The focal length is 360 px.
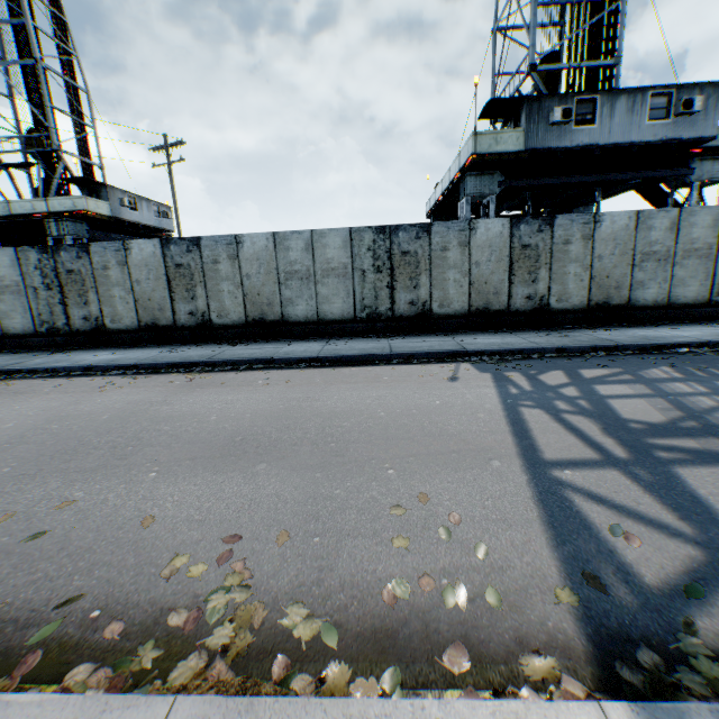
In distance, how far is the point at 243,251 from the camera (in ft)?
37.7

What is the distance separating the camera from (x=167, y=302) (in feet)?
39.3

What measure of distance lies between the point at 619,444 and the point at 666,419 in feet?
4.04

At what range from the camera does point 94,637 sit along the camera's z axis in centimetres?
216

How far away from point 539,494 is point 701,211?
1252 centimetres

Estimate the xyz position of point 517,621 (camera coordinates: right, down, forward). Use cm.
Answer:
(93, 155, 212)

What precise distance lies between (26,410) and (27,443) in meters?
2.02

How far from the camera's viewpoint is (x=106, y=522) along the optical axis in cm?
323

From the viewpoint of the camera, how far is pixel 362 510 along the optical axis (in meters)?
3.22

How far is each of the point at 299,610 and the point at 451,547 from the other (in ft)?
3.87

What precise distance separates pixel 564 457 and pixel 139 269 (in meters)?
12.9

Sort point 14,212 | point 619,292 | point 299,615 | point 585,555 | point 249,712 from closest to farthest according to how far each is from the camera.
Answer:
point 249,712 < point 299,615 < point 585,555 < point 619,292 < point 14,212

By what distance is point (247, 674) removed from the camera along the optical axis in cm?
191

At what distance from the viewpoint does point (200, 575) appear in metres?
2.58

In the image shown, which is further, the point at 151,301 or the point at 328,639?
the point at 151,301

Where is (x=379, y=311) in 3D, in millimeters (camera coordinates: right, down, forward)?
(641, -1556, 11719)

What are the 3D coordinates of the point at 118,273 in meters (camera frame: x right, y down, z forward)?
(-7.94, -2.83, 11.84)

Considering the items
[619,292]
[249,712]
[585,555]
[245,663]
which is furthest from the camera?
[619,292]

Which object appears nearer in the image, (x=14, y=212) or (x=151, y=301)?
(x=151, y=301)

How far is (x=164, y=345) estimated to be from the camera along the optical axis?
39.7 ft

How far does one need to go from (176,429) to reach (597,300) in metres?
12.2

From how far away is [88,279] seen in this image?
11.9 meters

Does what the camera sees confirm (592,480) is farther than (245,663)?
Yes
